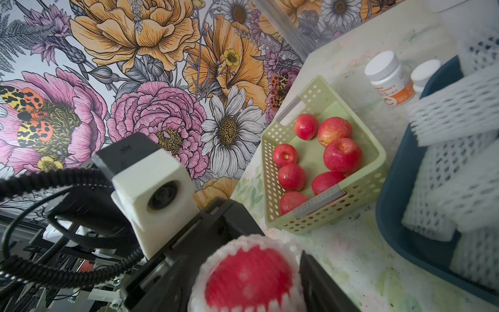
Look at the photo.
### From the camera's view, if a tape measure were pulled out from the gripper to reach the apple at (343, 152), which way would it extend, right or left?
right

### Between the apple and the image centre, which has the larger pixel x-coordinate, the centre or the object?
the object

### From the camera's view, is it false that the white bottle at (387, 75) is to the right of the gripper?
no

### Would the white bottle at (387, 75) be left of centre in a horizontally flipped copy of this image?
yes

